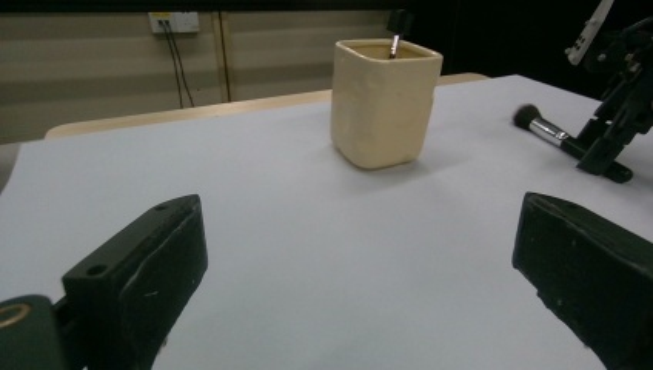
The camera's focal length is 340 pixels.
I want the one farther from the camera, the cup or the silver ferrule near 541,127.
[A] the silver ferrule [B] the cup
A
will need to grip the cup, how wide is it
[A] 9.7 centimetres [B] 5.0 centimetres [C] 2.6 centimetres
A
